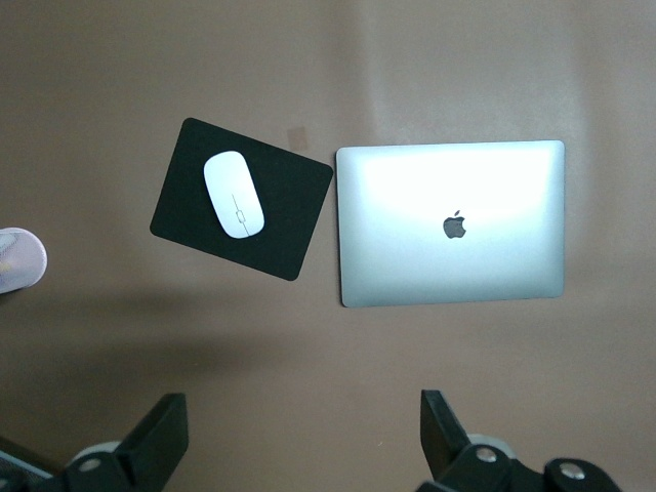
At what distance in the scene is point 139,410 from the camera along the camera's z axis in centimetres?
55.0

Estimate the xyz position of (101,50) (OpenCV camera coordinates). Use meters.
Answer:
(-0.293, -0.256, 0.504)

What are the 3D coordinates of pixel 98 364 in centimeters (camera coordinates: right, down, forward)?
(-32.0, 15.7, 54.3)

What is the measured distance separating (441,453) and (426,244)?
424 millimetres

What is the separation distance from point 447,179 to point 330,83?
0.20 metres

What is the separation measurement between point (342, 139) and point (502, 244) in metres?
0.25

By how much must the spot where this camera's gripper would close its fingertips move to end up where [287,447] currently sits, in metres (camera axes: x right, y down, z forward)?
(-0.052, 0.217, 0.395)

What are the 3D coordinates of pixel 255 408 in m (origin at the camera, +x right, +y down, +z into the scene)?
(-0.105, 0.221, 0.553)

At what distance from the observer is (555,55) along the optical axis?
0.51 m

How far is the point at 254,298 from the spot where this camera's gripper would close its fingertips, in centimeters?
38.5

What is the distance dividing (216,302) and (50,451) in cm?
32.0

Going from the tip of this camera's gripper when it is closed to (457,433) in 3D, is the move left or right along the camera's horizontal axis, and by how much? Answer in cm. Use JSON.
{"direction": "right", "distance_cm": 4.8}

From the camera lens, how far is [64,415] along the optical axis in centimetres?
54.9

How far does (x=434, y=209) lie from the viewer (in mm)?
523

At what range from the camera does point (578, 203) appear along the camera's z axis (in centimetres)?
53.3

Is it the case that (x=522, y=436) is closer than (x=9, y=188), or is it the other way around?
(x=9, y=188)

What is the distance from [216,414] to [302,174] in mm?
353

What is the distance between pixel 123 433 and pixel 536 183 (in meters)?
0.66

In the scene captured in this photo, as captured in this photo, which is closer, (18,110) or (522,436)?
(18,110)

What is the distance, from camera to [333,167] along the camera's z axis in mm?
523

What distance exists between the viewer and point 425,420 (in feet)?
0.46

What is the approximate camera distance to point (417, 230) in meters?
0.53

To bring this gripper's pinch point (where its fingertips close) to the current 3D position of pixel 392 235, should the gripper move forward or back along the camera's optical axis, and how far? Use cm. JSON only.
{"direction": "forward", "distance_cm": 36.1}

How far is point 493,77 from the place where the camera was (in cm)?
51.5
